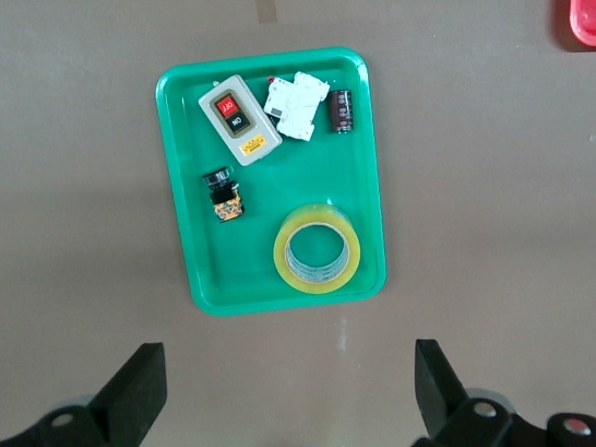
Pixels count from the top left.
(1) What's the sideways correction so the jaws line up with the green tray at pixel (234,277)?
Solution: left: 110 millimetres
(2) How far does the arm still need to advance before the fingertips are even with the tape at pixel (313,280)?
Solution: 381 millimetres
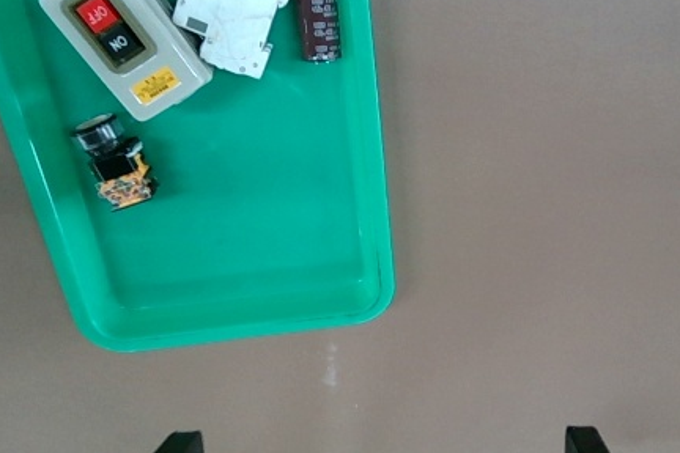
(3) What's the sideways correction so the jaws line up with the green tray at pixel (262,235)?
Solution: left: 130 millimetres
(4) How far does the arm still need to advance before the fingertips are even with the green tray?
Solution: 354 millimetres
